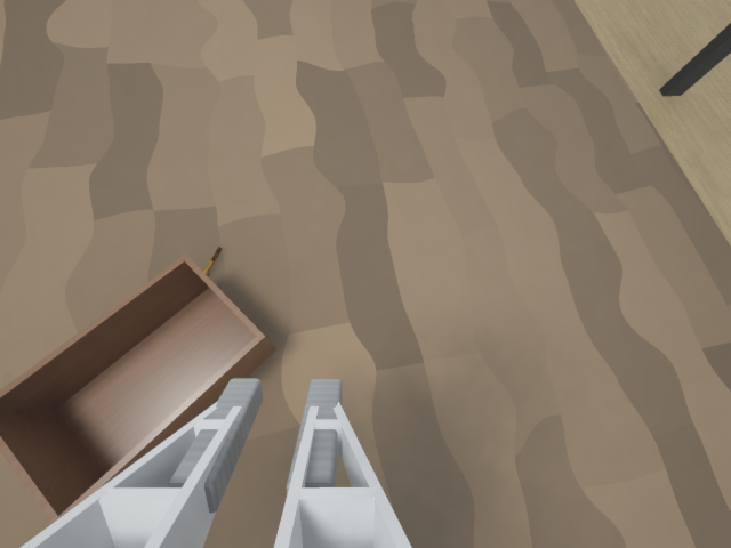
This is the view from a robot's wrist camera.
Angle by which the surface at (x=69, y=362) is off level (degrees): 90
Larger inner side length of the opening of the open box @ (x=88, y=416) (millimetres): 103
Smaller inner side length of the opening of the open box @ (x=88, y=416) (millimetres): 59
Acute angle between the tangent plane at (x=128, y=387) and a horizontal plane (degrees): 0
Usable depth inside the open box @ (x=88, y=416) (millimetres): 43
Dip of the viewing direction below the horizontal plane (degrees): 68
